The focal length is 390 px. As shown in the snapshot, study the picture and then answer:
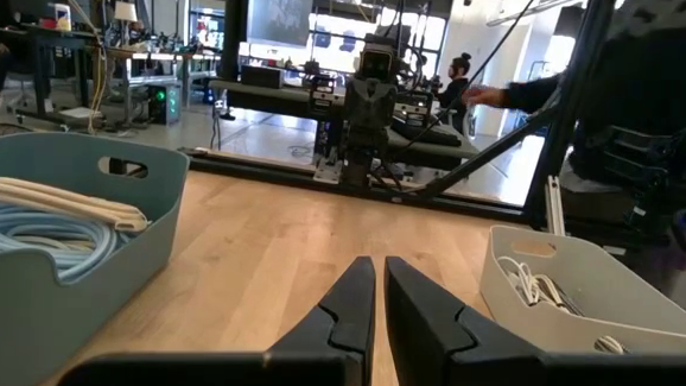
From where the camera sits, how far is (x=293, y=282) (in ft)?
1.418

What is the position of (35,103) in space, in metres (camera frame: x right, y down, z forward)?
(-3.014, -0.871, 3.725)

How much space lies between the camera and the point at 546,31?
4217 millimetres

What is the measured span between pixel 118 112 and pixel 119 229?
4193 millimetres

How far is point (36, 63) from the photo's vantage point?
3.310 meters

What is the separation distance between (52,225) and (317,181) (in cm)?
46.7

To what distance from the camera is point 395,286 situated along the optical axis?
0.089 metres

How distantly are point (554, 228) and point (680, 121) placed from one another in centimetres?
32.2

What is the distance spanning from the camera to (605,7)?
25.51 inches

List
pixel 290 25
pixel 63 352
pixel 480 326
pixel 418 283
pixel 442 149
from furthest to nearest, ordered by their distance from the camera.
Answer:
pixel 290 25 → pixel 442 149 → pixel 63 352 → pixel 418 283 → pixel 480 326

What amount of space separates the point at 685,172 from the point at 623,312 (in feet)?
1.660

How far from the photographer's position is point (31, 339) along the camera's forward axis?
242 millimetres

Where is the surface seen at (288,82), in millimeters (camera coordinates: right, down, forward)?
(-159, -324, 1137)

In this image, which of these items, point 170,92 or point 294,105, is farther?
point 170,92

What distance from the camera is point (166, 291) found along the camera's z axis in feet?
1.245

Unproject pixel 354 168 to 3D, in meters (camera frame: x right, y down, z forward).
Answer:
(0.022, -0.049, 0.759)

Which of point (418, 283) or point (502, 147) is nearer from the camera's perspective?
point (418, 283)

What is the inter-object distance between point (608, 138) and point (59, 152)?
90.4cm

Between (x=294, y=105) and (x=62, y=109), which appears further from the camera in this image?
(x=62, y=109)

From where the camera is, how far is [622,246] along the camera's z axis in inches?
30.40

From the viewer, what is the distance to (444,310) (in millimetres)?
72

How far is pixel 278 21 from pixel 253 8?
19.4 cm

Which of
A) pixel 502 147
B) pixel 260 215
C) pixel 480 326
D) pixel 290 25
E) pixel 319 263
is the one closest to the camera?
pixel 480 326
